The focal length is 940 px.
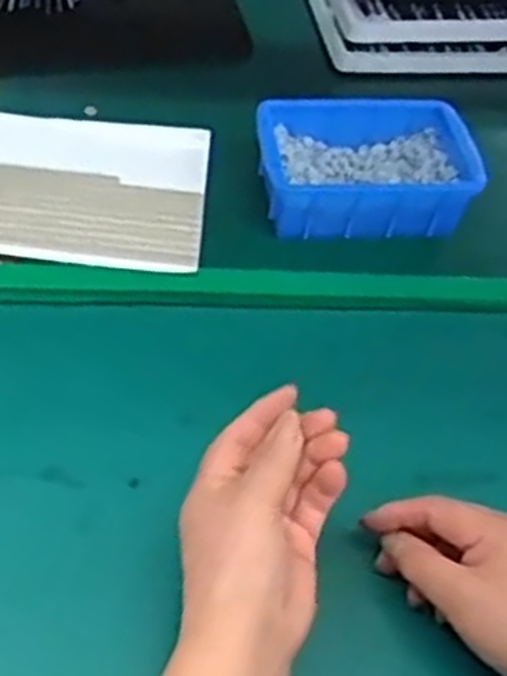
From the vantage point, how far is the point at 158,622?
506mm

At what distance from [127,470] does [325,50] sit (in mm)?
423

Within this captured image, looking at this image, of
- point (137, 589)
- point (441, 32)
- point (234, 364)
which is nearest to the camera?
point (137, 589)

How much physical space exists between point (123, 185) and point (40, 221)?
0.071 metres

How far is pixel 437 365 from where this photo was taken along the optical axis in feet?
2.104

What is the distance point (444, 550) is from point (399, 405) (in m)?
0.130

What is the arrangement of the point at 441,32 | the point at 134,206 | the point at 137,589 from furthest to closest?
the point at 441,32 → the point at 134,206 → the point at 137,589

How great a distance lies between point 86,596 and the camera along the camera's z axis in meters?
0.505

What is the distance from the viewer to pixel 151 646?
49.8 cm

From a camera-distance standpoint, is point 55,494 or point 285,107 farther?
point 285,107

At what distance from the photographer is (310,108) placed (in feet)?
2.212

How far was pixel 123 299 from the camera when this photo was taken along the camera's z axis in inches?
24.23

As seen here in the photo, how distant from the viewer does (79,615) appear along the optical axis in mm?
498

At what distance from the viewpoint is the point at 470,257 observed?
2.217 ft

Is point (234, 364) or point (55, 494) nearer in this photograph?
point (55, 494)

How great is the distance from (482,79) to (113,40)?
31.9 cm

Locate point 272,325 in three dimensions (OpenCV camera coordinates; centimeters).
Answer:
(1.2, -0.8, 62.3)

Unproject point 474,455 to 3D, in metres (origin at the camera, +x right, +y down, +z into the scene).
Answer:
(0.137, 0.073, 0.605)

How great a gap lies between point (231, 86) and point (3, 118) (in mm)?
187

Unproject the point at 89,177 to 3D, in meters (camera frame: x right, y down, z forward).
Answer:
(-0.120, -0.117, 0.673)

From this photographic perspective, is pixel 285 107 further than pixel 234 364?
Yes

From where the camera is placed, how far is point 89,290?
612 mm

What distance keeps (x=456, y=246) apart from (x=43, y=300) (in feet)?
0.963
